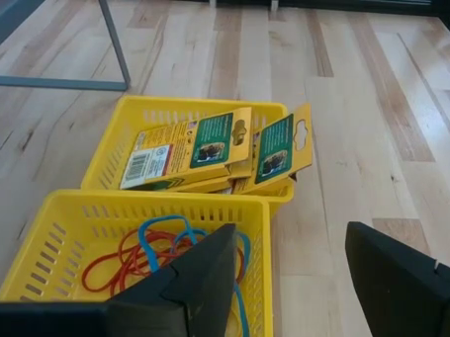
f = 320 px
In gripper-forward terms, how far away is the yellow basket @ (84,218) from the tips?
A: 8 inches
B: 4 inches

B

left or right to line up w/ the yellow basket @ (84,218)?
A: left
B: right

A

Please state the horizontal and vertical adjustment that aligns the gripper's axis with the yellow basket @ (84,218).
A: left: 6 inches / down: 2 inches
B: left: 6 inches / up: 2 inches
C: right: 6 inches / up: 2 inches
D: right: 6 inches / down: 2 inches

A

